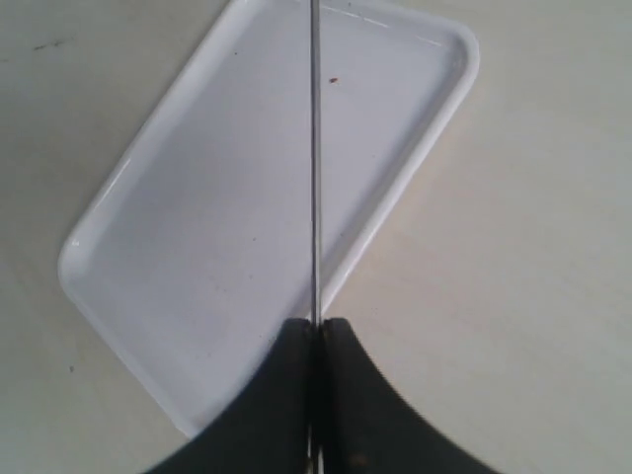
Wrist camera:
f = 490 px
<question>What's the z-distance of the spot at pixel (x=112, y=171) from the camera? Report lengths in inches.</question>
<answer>14.2 inches</answer>
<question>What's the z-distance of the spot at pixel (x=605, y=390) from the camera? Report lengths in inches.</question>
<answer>7.7 inches</answer>
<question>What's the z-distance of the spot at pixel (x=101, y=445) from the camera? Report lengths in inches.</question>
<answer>11.6 inches</answer>
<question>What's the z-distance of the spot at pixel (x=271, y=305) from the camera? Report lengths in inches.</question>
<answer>10.8 inches</answer>
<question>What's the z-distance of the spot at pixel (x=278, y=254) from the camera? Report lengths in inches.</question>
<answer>11.1 inches</answer>
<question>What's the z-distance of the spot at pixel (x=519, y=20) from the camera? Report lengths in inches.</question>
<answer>10.4 inches</answer>
